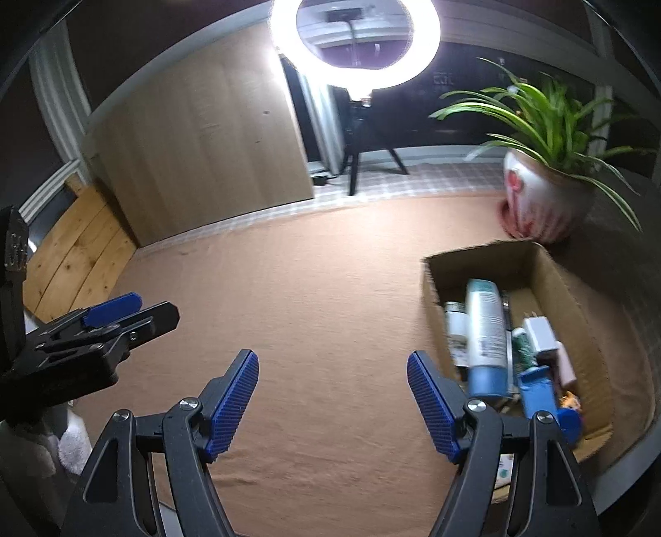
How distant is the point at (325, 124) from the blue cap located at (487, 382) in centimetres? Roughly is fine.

55

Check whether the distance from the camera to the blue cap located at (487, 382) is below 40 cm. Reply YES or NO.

YES

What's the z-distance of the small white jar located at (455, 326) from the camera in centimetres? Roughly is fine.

26

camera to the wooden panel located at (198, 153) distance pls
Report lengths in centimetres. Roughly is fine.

45

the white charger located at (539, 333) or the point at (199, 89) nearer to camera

white charger located at (539, 333)

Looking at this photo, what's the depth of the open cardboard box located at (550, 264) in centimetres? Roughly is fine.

22

